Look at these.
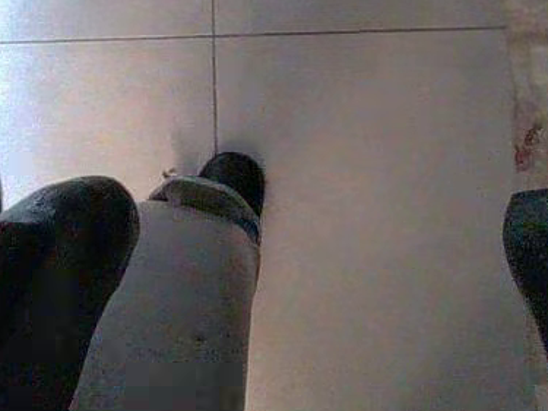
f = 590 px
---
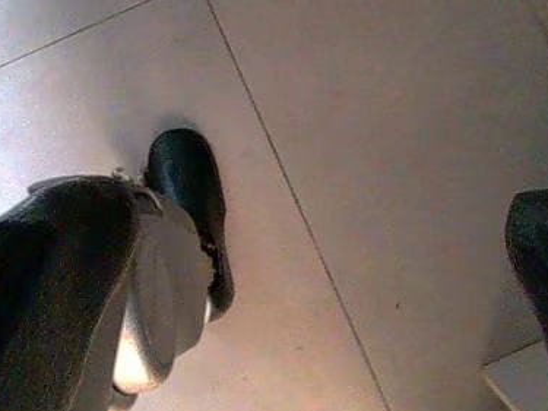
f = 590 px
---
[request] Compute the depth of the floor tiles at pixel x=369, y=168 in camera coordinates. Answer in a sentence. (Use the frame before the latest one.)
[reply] Relative to the camera, the floor tiles at pixel x=369, y=168 sit at a depth of 60.5 centimetres.
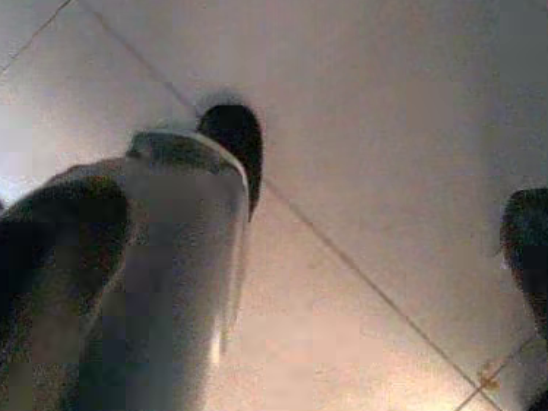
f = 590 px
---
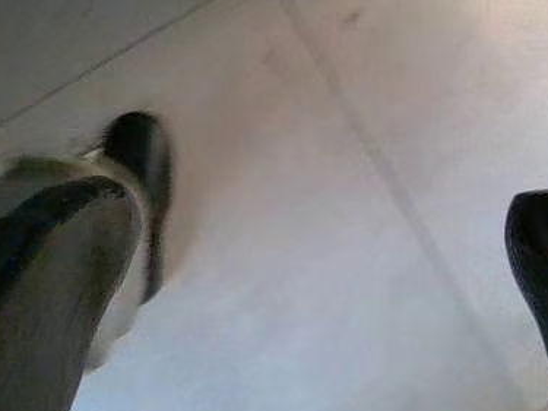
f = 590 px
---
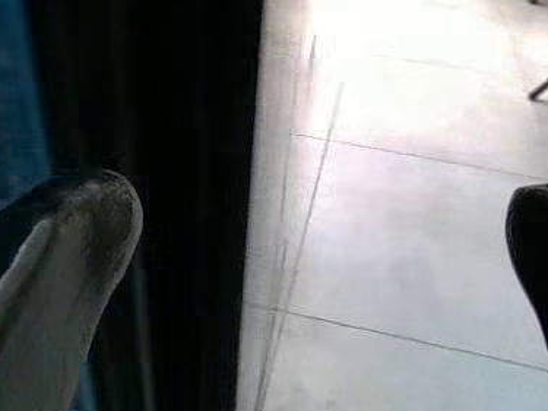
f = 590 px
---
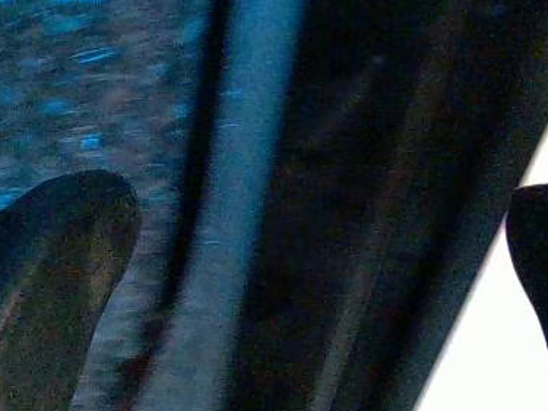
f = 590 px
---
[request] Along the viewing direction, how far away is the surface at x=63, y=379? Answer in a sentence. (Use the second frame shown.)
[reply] Relative to the camera, the surface at x=63, y=379 sits at a depth of 7.6 centimetres.
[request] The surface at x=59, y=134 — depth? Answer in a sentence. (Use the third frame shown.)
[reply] Looking through the camera, the surface at x=59, y=134 is about 62.1 centimetres away.
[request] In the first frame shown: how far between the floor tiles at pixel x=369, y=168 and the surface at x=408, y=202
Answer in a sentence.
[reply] In the real scene, the floor tiles at pixel x=369, y=168 and the surface at x=408, y=202 are separated by 5.4 centimetres, point to point.
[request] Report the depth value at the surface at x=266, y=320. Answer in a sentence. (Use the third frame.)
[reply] From where the picture was taken, the surface at x=266, y=320 is about 65.1 centimetres away.
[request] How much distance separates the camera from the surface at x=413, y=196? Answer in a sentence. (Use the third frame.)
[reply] The depth at the surface at x=413, y=196 is 62.6 centimetres.
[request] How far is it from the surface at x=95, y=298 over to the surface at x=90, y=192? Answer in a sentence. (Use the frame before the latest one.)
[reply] The distance separating the surface at x=95, y=298 and the surface at x=90, y=192 is roughly 1.7 centimetres.
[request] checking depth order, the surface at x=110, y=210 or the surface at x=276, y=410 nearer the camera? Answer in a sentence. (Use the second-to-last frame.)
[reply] Of the surface at x=110, y=210 and the surface at x=276, y=410, nearest the camera position is the surface at x=110, y=210.
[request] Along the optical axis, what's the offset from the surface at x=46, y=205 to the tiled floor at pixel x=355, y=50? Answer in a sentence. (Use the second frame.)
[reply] The extra depth of the tiled floor at pixel x=355, y=50 over the surface at x=46, y=205 is 52.6 centimetres.
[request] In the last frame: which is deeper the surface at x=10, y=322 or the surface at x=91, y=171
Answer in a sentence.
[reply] Between the surface at x=10, y=322 and the surface at x=91, y=171, the more distant from the lens is the surface at x=91, y=171.
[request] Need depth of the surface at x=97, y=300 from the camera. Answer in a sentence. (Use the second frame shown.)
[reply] The distance from the camera to the surface at x=97, y=300 comes out to 8.7 centimetres.
